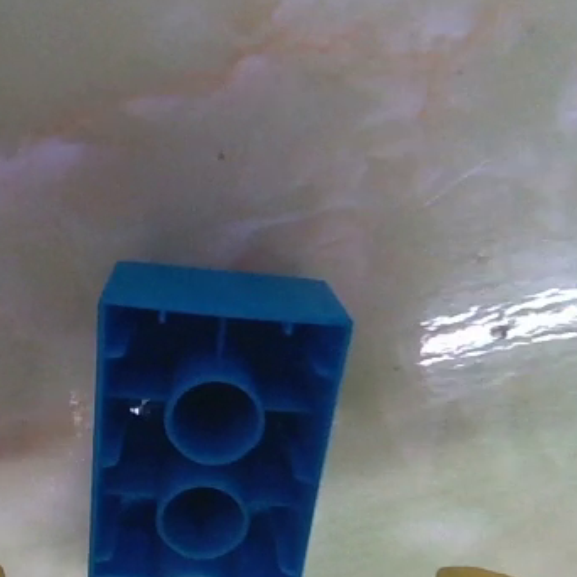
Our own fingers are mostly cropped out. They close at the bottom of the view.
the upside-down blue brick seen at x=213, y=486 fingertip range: 0.011 meters
